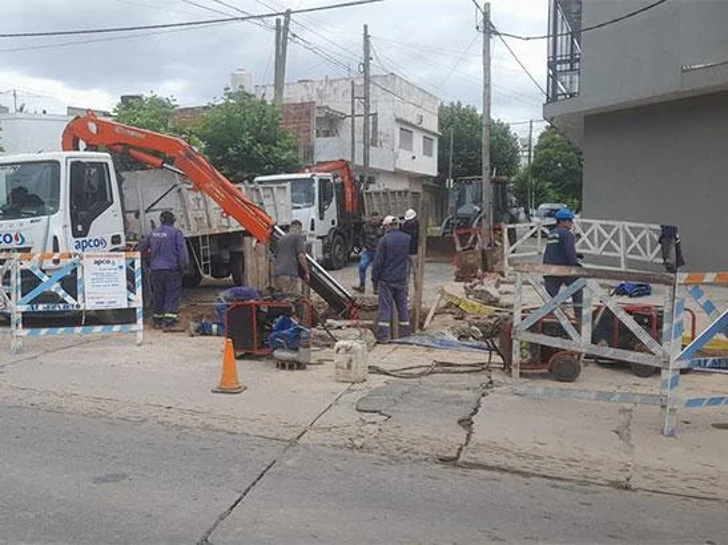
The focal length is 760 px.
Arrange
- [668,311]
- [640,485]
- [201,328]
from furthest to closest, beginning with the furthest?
[201,328] > [668,311] > [640,485]

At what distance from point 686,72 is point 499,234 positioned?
8.61 m

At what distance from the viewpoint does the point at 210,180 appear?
1227 cm

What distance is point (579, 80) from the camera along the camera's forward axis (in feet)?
65.5

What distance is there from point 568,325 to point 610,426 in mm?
1015

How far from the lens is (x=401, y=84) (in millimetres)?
45044

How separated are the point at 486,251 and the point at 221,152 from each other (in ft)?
34.8

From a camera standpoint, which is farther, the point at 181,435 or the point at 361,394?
the point at 361,394

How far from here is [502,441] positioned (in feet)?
19.8

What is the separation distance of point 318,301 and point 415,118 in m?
35.6

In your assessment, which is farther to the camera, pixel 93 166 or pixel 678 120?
pixel 678 120

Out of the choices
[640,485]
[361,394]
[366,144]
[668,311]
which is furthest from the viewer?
[366,144]

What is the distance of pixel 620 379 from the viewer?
828 cm

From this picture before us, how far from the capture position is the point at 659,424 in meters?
6.58

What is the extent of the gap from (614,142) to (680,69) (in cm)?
352

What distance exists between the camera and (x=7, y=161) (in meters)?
11.4

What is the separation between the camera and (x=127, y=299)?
994 centimetres

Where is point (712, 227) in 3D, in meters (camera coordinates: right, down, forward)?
(7.80, -1.00, 17.72)

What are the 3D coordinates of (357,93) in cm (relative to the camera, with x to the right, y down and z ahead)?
(-40, -1027, 4383)

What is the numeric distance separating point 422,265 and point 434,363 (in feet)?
7.42

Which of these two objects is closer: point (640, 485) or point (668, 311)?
point (640, 485)

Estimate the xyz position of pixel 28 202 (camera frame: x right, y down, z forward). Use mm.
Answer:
(-4991, -1041, 11045)

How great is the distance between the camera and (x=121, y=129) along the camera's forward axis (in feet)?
40.6
